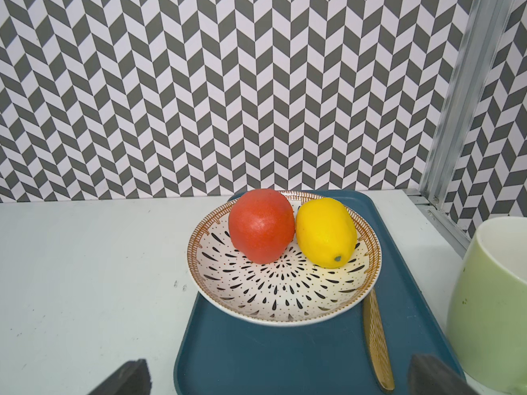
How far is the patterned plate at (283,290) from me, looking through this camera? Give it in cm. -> 25.2 cm.
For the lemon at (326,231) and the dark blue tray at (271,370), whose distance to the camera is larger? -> The lemon.
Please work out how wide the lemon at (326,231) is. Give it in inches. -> 2.2 in.
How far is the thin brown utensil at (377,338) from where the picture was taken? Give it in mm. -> 220 mm.
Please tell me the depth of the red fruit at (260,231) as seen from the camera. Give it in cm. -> 25.9 cm.
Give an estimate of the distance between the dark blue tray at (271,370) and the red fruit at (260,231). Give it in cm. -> 10.9 cm.
